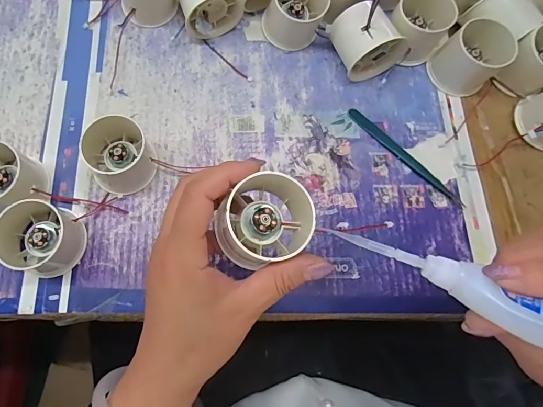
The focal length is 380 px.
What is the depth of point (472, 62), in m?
0.328
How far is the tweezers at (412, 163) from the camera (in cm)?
35.0
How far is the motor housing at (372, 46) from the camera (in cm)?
35.3
